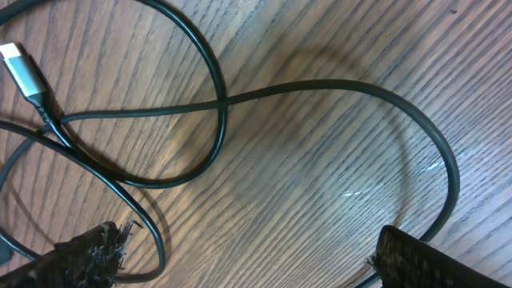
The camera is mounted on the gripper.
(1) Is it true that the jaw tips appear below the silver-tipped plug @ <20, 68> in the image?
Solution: Yes.
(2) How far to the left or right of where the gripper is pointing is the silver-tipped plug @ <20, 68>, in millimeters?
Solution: Left: 125 millimeters.
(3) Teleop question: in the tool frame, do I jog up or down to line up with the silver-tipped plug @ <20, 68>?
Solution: Up.
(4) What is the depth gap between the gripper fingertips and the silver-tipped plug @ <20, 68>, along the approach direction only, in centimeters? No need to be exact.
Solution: Roughly 7 centimeters.
